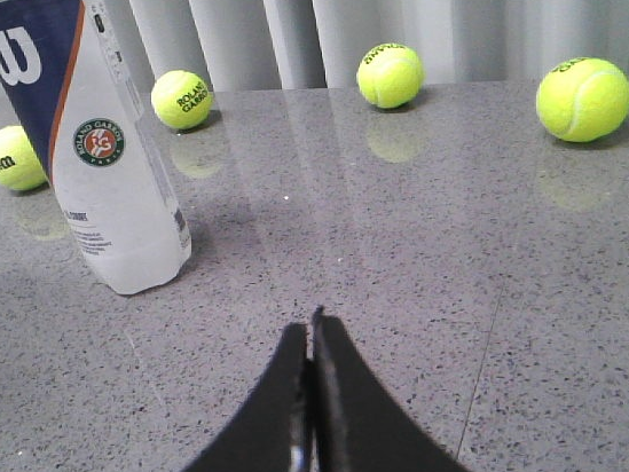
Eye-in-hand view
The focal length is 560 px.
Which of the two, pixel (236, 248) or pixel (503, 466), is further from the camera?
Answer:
pixel (236, 248)
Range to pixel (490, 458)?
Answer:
25.2 cm
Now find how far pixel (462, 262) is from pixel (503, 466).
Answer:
14.3 cm
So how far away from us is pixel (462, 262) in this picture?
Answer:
36.6 cm
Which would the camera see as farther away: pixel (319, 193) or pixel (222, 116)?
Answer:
pixel (222, 116)
